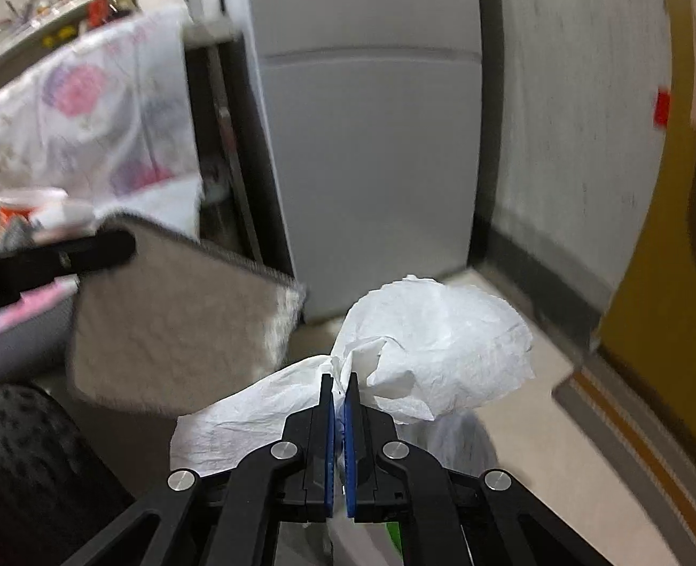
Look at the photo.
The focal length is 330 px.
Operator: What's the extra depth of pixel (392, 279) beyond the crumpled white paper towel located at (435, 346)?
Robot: about 71.2 cm
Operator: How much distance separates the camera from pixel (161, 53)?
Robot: about 38.8 cm
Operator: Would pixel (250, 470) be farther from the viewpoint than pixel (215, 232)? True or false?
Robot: false
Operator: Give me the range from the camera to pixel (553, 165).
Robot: about 62.4 cm
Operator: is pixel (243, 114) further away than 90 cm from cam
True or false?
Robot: false
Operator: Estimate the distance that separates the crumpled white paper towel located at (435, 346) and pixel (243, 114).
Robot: about 68.4 cm
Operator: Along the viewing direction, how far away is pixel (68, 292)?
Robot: about 21.4 cm
